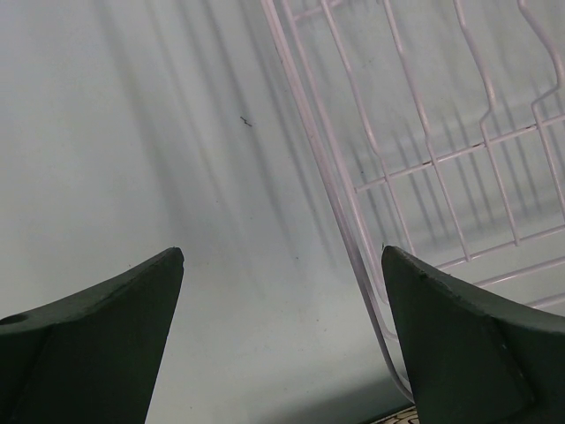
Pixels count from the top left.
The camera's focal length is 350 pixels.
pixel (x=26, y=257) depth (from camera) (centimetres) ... 25.2
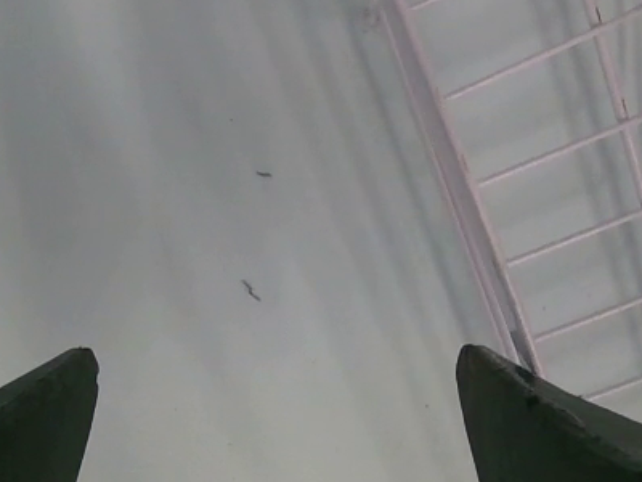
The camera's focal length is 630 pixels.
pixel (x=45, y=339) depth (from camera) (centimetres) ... 23.2
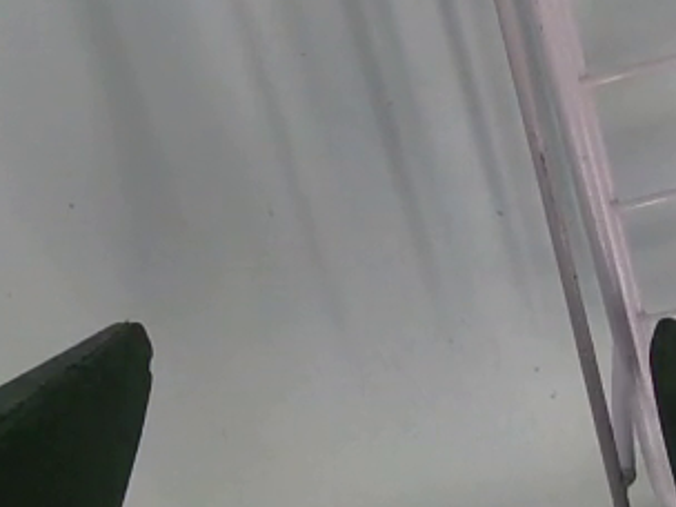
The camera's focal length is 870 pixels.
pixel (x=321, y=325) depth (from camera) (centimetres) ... 24.8
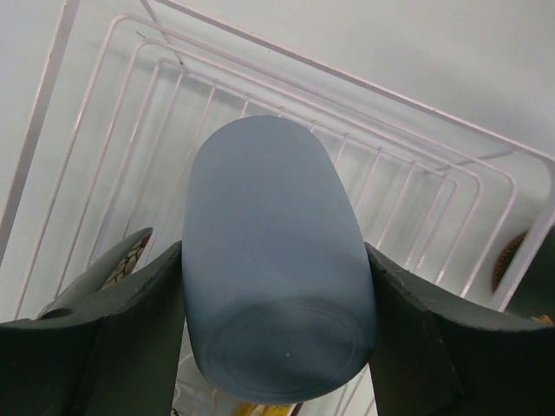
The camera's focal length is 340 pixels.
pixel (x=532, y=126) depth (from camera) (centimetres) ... 29.7
